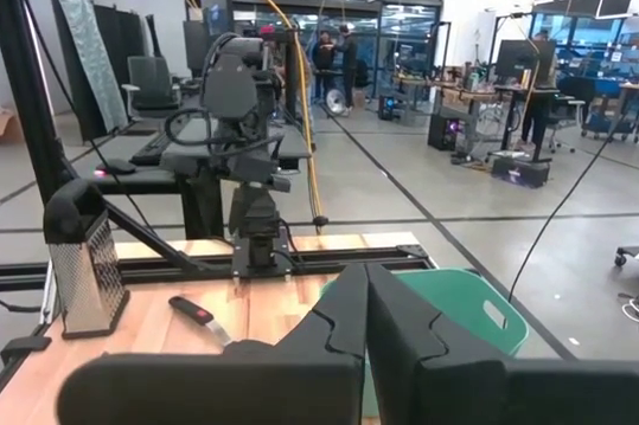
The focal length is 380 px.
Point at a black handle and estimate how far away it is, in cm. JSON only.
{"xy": [200, 316], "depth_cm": 65.1}
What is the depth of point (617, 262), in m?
2.64
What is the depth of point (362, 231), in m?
3.00
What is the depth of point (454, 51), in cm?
599.9
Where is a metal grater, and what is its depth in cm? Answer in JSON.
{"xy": [93, 295], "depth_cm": 61.0}
